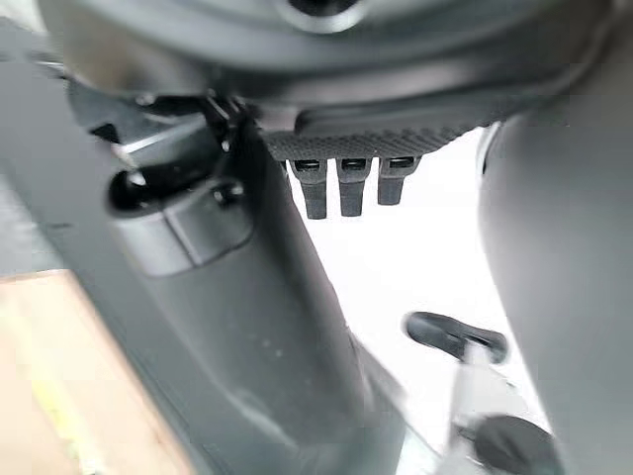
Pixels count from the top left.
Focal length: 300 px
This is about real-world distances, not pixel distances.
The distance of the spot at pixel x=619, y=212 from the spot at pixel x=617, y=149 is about 1.6 centimeters.
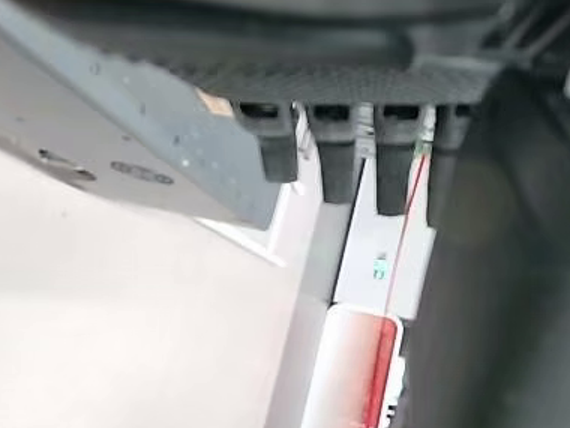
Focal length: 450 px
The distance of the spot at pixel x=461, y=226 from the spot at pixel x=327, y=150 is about 8.7 centimeters.
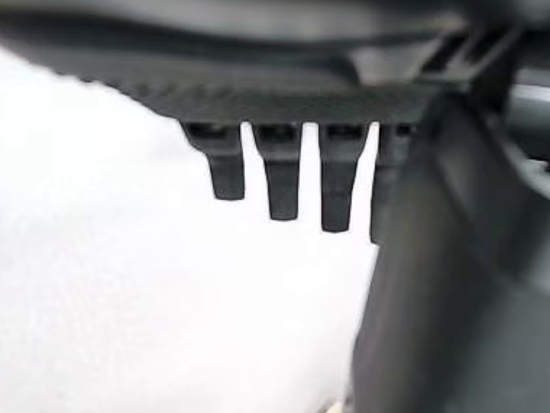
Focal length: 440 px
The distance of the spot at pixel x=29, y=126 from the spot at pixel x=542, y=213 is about 74.5 centimeters.
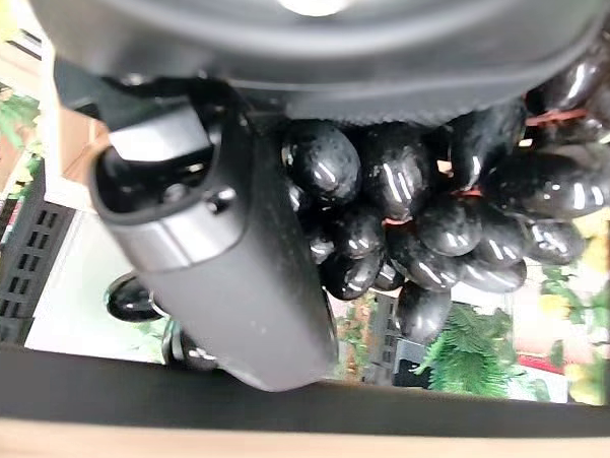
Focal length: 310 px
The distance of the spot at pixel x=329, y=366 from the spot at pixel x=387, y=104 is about 7.7 centimeters.
